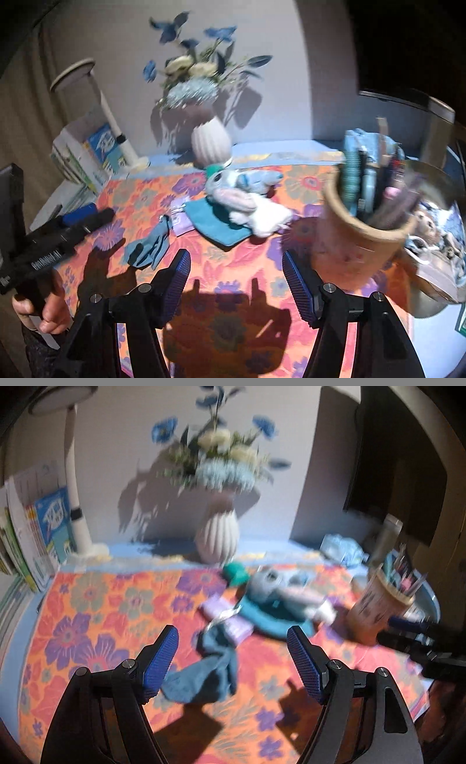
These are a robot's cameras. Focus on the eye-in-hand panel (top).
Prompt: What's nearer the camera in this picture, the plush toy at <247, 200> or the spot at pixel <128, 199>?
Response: the plush toy at <247, 200>

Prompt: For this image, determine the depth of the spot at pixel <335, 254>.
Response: 13.7cm

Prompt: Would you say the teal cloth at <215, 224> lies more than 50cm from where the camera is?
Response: no

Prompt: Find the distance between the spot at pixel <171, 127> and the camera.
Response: 51.5cm

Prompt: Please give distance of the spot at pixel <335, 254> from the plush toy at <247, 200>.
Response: 12.8cm

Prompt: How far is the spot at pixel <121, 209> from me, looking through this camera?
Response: 40.7cm

